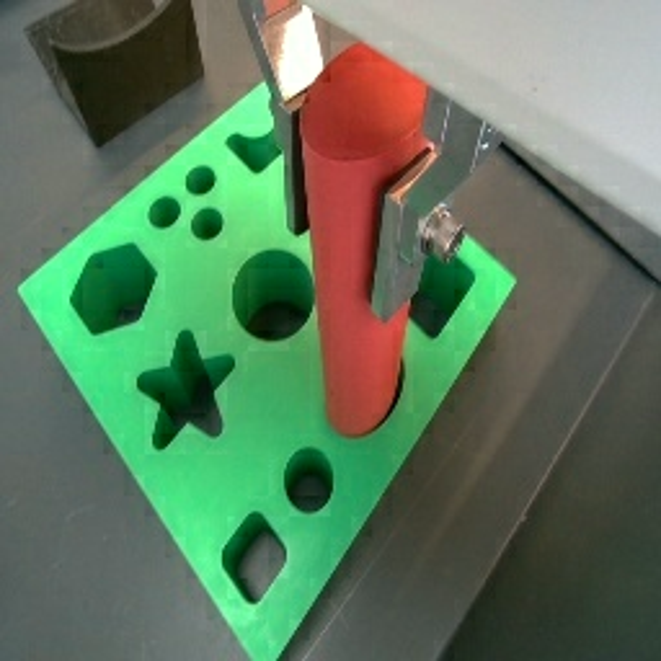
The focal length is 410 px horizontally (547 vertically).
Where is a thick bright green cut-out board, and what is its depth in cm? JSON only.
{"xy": [179, 259], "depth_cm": 26.5}
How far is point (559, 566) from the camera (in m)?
0.21
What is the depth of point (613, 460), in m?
0.23
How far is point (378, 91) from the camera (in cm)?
12.6
